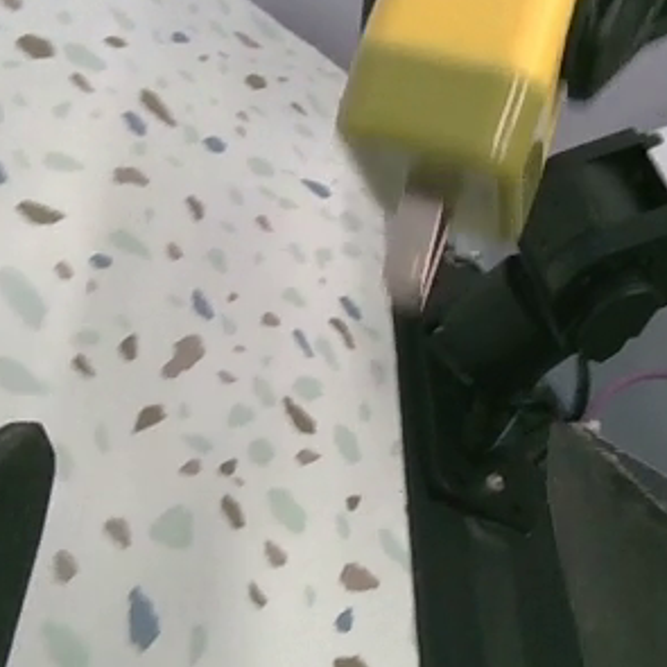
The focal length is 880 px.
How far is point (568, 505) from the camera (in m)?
0.137
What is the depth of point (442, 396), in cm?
46.1
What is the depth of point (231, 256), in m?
0.429
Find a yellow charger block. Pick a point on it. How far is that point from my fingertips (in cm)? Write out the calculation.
Where the fingertips would meet: at (295, 440), depth ≈ 14.8 cm
Yellow charger block: at (448, 107), depth ≈ 11.5 cm
Forward = object depth − fingertip depth = 11.5 − 14.8 = -3.3 cm
Right of the fingertips ≈ 2.2 cm
Down from the fingertips ≈ -4.9 cm
Distance = √(forward² + right² + down²) = √((-3.3)² + 2.2² + (-4.9)²) = 6.3 cm
